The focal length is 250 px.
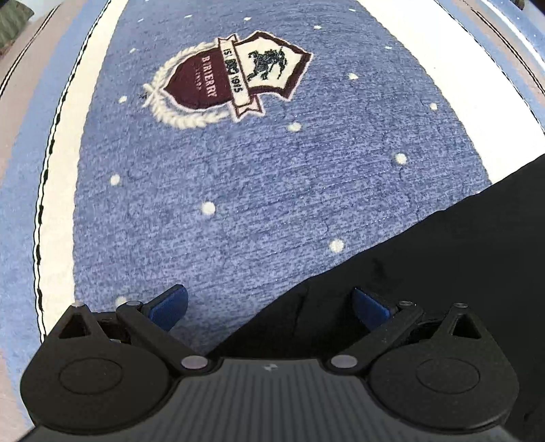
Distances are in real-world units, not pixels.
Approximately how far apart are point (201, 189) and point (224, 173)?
19 millimetres

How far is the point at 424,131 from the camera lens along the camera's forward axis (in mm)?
180

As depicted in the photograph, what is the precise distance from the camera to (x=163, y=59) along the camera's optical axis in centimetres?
21.2

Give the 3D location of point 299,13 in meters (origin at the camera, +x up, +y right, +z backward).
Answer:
(0.262, 0.035, -0.230)

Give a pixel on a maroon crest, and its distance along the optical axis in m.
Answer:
(228, 82), 0.196 m

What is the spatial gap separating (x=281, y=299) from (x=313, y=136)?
0.117m

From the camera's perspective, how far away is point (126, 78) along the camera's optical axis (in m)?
0.208

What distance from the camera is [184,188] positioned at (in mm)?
169

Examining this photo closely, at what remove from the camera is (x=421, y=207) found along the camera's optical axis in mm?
162

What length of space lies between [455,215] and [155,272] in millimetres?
219

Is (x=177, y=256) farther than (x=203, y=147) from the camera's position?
No

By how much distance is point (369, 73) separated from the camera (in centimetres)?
19.9

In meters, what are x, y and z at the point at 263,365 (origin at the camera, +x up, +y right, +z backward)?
(-0.036, -0.002, -0.059)

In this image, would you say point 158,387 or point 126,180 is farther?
point 126,180

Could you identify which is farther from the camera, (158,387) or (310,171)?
(310,171)

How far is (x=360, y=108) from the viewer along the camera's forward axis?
187mm

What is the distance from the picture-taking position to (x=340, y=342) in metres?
0.132

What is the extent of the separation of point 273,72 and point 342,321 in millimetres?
206
